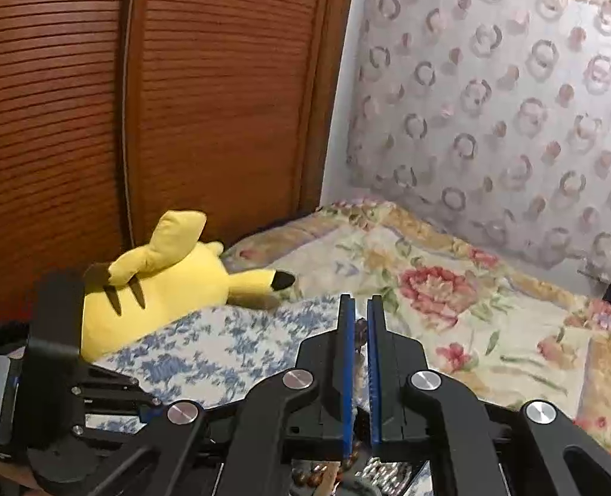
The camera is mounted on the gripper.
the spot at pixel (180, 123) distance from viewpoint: 0.926 m.
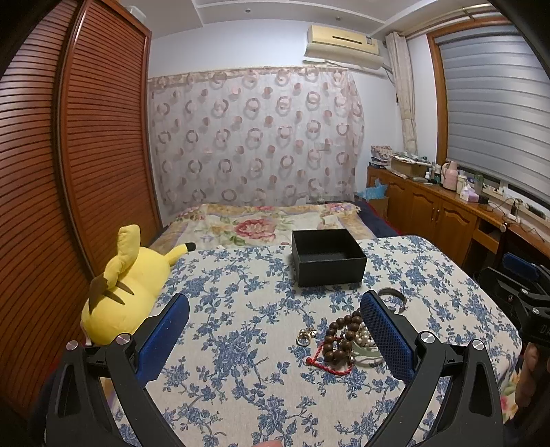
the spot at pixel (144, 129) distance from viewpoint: 1.004 m.
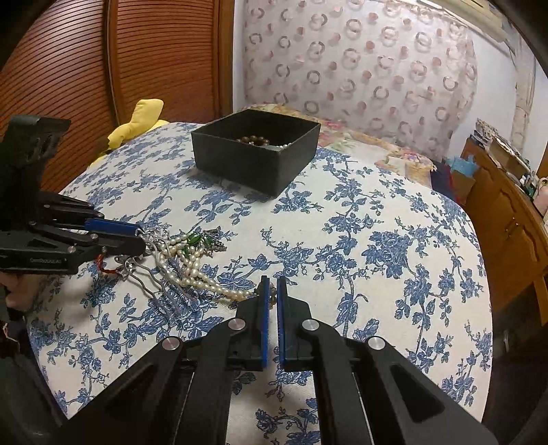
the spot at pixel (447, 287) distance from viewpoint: 0.155 m.
